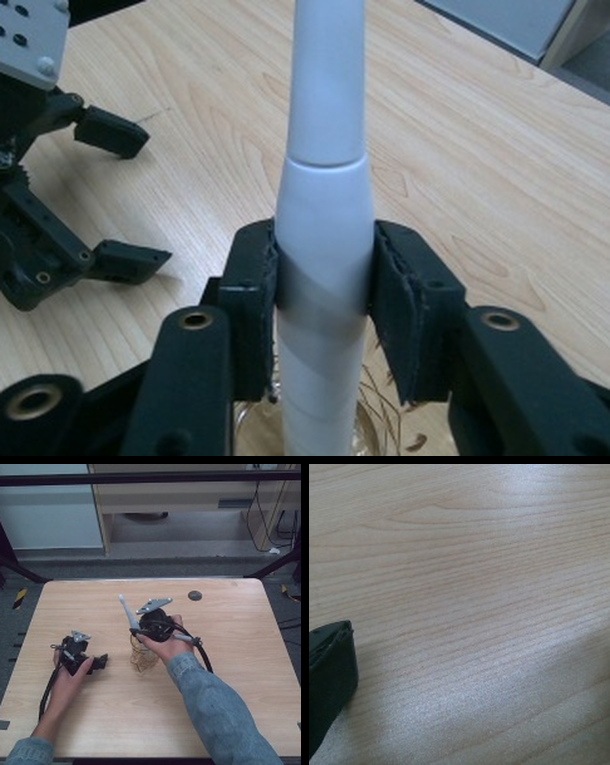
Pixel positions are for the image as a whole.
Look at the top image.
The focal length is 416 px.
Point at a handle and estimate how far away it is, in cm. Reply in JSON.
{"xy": [322, 204], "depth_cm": 8.1}
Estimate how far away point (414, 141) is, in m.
0.291
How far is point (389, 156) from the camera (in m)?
0.282
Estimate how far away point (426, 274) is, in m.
0.076
